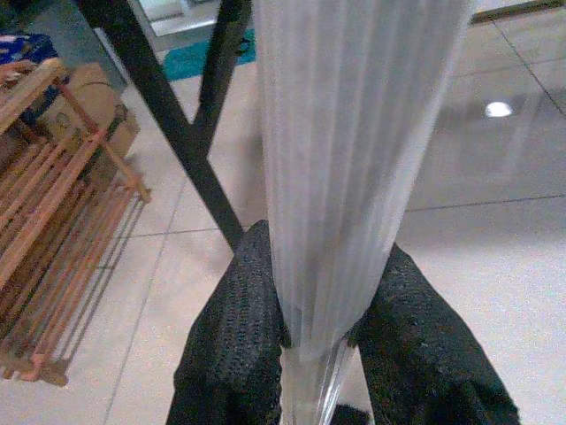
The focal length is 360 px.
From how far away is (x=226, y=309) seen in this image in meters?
0.063

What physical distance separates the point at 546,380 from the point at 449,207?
1.309 ft

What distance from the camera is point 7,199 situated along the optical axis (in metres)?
0.883

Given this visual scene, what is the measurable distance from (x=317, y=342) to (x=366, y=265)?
24 mm

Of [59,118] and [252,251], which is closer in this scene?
[252,251]

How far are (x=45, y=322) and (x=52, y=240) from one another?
9.67 inches

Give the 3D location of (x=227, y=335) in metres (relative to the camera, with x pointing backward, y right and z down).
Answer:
(-0.059, -0.009, 0.020)

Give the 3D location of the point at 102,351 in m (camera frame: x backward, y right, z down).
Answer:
(-0.875, -0.448, 0.341)

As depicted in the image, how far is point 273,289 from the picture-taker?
6.9 cm

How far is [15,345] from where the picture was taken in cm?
86.7

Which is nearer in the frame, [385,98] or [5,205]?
[385,98]

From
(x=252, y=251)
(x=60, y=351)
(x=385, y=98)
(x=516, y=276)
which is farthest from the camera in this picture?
(x=60, y=351)

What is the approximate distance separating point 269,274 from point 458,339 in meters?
0.035

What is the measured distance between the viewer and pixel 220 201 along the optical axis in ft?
1.826

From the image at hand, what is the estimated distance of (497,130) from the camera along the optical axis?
38.44 inches

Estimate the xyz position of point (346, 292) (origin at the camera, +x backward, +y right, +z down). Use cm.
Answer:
(-6.3, 1.1, 1.4)

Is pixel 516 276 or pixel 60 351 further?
pixel 60 351

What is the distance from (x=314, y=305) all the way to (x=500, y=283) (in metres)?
0.822

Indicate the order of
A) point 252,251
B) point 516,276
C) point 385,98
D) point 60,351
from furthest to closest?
point 60,351 > point 516,276 > point 252,251 > point 385,98

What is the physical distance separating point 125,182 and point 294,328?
1168mm

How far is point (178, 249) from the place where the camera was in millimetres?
1001

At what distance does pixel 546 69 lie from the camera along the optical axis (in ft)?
3.523

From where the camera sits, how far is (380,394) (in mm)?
70
